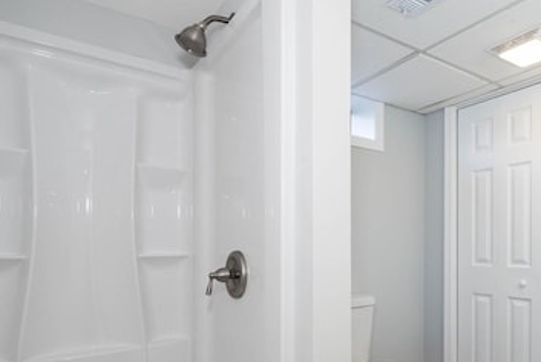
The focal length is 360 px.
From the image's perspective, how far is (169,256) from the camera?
180 centimetres

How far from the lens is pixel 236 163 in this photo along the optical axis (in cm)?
146

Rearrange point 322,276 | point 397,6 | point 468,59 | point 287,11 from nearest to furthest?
point 322,276 → point 287,11 → point 397,6 → point 468,59

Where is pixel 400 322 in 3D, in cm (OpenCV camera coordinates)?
(92, 100, 229)

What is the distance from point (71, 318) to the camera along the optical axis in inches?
64.1

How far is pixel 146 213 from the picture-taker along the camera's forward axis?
1815 millimetres

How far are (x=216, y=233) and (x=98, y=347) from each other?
0.69 meters

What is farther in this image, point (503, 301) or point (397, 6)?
point (503, 301)

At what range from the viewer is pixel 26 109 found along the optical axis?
1.70 metres

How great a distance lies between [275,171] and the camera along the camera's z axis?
1123 millimetres

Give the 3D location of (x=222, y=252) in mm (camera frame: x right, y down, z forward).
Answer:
(-178, 306, 1543)

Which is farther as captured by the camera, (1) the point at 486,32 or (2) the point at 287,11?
(1) the point at 486,32

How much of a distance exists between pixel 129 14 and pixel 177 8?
0.78ft

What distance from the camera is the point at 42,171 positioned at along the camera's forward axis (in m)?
1.68

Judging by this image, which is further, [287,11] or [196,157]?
[196,157]

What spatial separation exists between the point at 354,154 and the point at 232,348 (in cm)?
142

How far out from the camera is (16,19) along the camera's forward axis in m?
1.74

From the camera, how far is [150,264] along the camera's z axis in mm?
1783

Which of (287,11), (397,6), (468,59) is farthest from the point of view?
(468,59)

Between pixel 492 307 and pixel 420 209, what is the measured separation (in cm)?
86

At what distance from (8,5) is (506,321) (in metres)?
2.83

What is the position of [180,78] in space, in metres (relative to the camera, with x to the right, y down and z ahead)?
(-0.39, -0.46, 1.94)

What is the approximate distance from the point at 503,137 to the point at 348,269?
5.62 ft
